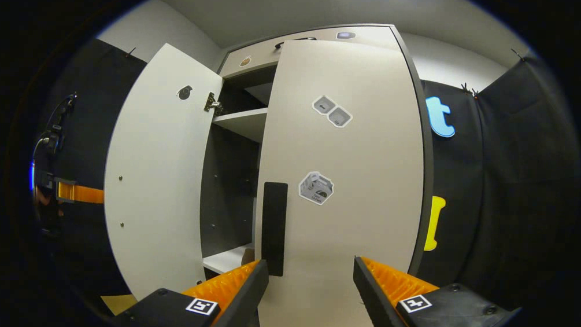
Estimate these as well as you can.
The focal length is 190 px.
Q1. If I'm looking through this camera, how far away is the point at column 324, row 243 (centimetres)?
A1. I'd estimate 23.7 cm.

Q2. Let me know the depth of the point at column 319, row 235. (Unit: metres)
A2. 0.240 m or so.

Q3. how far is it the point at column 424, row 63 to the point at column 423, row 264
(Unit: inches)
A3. About 62.4 in, straight-line.

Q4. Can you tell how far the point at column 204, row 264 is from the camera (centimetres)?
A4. Roughly 39.7 cm.

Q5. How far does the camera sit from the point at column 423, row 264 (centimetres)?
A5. The point at column 423, row 264 sits about 59.8 cm away.

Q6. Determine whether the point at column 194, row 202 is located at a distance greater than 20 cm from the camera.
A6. yes

